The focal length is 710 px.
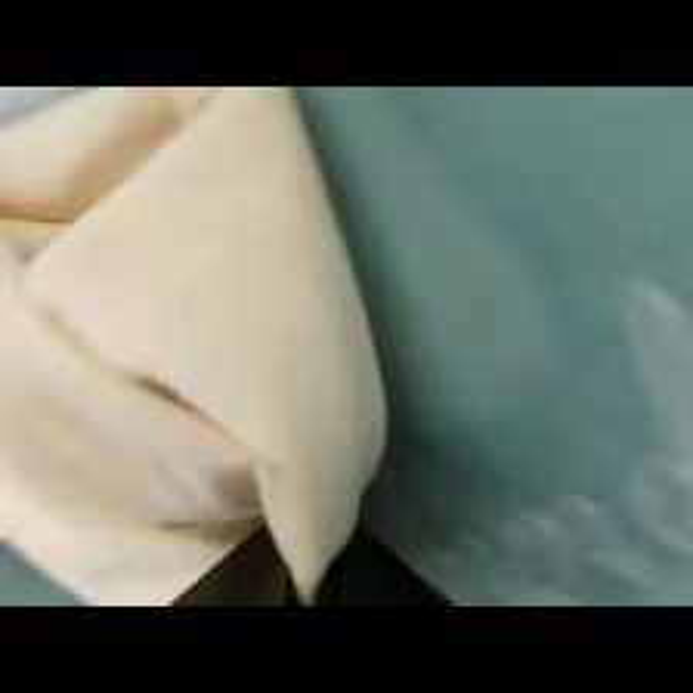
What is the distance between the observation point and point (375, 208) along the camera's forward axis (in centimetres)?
14.4

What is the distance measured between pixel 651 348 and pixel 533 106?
4.5 centimetres

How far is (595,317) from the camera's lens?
124 millimetres

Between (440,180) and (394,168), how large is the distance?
1.0cm

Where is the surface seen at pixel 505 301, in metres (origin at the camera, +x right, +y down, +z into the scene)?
(0.039, -0.016, 0.134)

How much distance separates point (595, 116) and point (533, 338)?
4.0 centimetres

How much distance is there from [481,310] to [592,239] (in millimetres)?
25

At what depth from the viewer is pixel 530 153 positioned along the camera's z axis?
120mm

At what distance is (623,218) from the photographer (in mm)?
115

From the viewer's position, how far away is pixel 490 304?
0.447ft

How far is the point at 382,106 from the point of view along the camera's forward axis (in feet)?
0.440

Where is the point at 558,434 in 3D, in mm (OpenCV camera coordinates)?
(50, 10, 137)

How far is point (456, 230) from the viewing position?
135 millimetres

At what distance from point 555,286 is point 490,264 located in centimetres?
1.3

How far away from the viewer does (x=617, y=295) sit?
12.0 cm

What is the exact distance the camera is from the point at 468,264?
13.6 centimetres

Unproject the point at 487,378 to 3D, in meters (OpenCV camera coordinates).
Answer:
(0.038, -0.001, 0.143)
